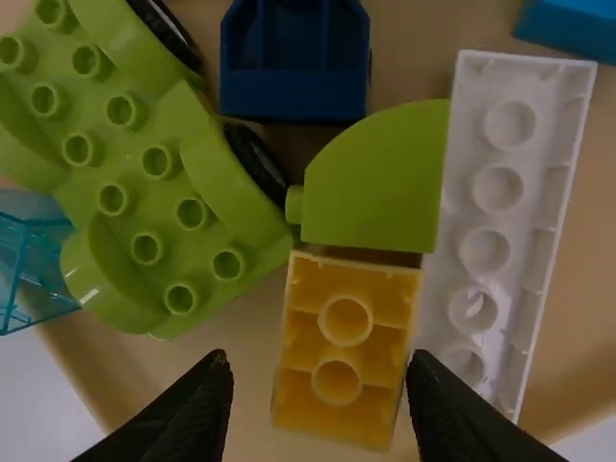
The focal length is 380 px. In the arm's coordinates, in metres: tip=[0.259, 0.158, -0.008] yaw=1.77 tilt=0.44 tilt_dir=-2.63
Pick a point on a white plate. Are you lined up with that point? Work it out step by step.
White plate: pixel (501, 232)
Spot straight below the gripper: (318, 371)
Error right in the image ≈ 0.047 m
Error up in the image ≈ 0.034 m
Image right, in the arm's axes = (cos(yaw), sin(yaw)) = (cos(1.77), sin(1.77)) = (-0.198, 0.980)
Image up, in the arm's axes = (-sin(yaw), cos(yaw)) = (-0.980, -0.198)
Move = error right × image right + error up × image up = 0.047 × (-0.198, 0.980) + 0.034 × (-0.980, -0.198) = (-0.043, 0.039) m
Target = tip + move = (0.259, 0.158) + (-0.043, 0.039) = (0.216, 0.197) m
Length of the move = √((-0.043)² + 0.039²) = 0.058 m
Lined up (within 0.02 m)? 0.058 ≥ 0.02, so no
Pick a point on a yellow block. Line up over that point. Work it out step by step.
Yellow block: pixel (346, 351)
Spot straight below the gripper: (318, 371)
Error right in the image ≈ 0.008 m
Error up in the image ≈ 0.010 m
Image right, in the arm's axes = (cos(yaw), sin(yaw)) = (cos(1.77), sin(1.77)) = (-0.198, 0.980)
Image up, in the arm's axes = (-sin(yaw), cos(yaw)) = (-0.980, -0.198)
Move = error right × image right + error up × image up = 0.008 × (-0.198, 0.980) + 0.010 × (-0.980, -0.198) = (-0.011, 0.006) m
Target = tip + move = (0.259, 0.158) + (-0.011, 0.006) = (0.248, 0.164) m
Length of the move = √((-0.011)² + 0.006²) = 0.013 m
Lined up before moving (within 0.02 m)? 0.013 < 0.02, so yes
